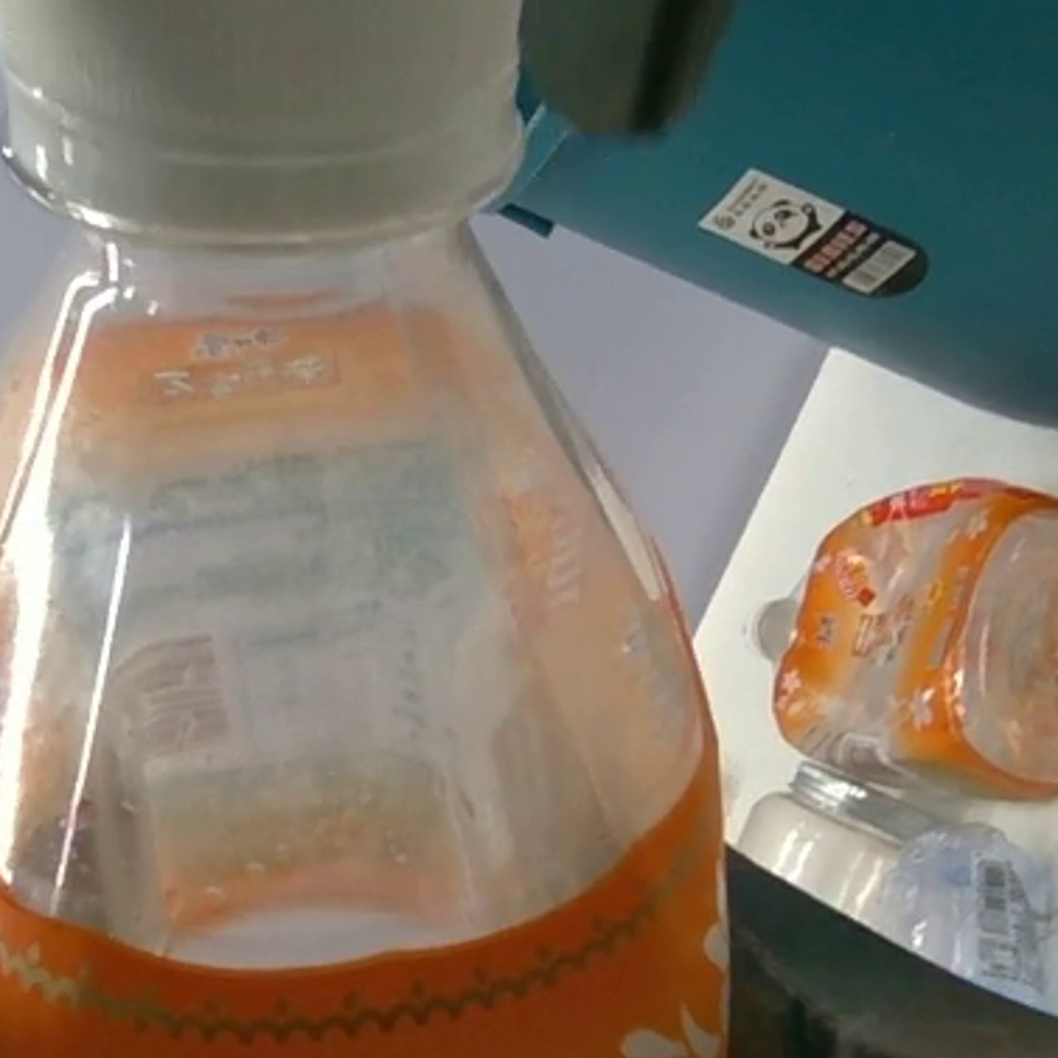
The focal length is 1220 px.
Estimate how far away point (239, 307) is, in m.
0.081
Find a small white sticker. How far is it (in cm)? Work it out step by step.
Pixel: (770, 217)
Endpoints: (725, 196), (820, 239)
Span in pixels = √((820 − 725)² + (239 − 196)²) = 104 px
Actual span ≈ 3.3 cm
Depth = focal length × actual span ÷ span in pixels = 1220 × 3.3 ÷ 104 = 38.7 cm
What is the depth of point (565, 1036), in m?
0.076
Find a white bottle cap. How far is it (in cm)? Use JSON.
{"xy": [256, 94], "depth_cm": 7.4}
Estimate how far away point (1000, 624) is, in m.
0.412
